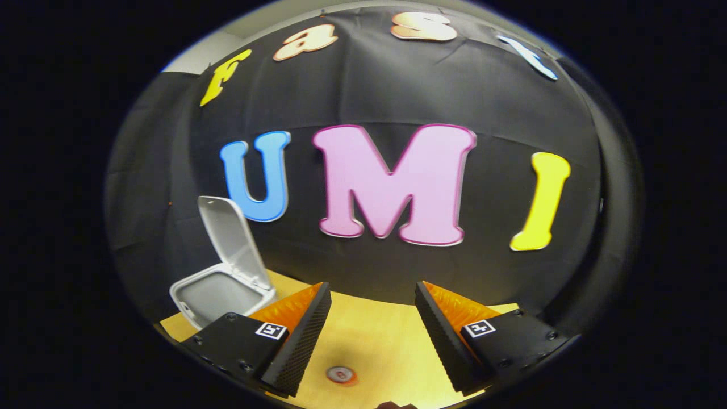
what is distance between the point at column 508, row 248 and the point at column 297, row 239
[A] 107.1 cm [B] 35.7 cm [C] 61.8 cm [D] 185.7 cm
[C]
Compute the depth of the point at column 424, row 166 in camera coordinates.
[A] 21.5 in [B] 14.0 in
[B]
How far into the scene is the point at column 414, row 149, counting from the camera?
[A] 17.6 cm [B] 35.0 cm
[B]
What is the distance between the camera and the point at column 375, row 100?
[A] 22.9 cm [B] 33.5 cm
[B]
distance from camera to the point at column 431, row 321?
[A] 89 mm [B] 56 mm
[A]
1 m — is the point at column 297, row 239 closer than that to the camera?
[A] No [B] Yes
[B]
